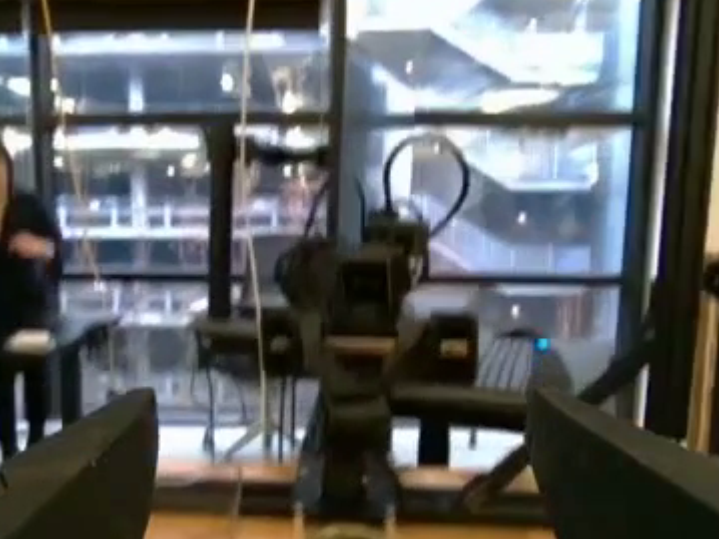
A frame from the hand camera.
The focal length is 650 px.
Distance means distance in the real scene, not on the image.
distance from the spot at column 329, row 381 to the spot at column 575, row 495 is roughly four hundred thirty-seven millimetres
Measured point to point, the spot at column 21, row 125 and the spot at column 453, row 245 are one thousand nine hundred eighty millimetres apart.
The estimated distance from the spot at column 415, row 235 to the spot at column 93, row 119 is two thousand five hundred thirty-two millimetres.
The range from the camera to the spot at column 575, row 495 is ninety-three millimetres.
For the spot at column 167, row 497 versus the spot at column 21, row 125, the deeper object is the spot at column 21, row 125.
